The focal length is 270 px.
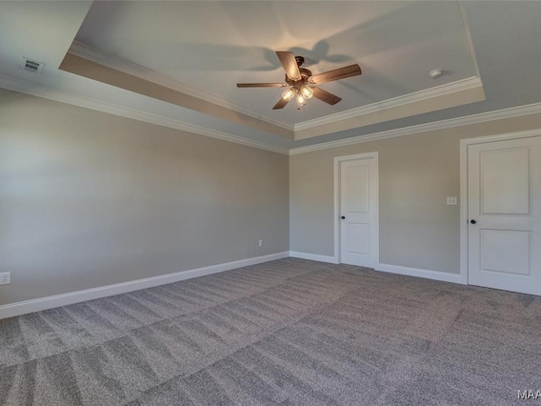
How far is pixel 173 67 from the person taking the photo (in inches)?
119

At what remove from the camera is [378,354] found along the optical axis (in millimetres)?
2092

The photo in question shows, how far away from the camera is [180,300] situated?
3326 millimetres

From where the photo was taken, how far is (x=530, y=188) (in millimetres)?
3425

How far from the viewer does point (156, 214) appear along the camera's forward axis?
13.1 feet

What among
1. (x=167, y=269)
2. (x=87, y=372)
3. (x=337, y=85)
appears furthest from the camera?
(x=167, y=269)

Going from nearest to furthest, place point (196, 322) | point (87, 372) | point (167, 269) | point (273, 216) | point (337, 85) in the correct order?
point (87, 372) → point (196, 322) → point (337, 85) → point (167, 269) → point (273, 216)

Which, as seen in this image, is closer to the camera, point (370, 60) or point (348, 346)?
point (348, 346)

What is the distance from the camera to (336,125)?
460cm

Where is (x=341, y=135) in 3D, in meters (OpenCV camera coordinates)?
(1.30, -1.23, 4.88)

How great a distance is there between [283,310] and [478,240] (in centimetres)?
303

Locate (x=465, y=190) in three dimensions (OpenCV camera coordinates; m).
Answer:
(2.86, -0.19, 3.88)

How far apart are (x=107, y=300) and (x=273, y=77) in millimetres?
3390

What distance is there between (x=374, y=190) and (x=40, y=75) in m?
4.84

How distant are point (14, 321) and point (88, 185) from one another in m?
1.58

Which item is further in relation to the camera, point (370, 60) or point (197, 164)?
point (197, 164)

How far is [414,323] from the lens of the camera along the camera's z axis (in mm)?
2621

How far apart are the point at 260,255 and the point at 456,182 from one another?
11.8 feet

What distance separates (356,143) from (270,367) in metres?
4.23

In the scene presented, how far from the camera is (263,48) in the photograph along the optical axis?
2.63 m

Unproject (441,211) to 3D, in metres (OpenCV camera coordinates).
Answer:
(2.65, 0.12, 4.11)

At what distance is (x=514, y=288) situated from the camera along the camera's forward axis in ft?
11.6

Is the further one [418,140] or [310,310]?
[418,140]
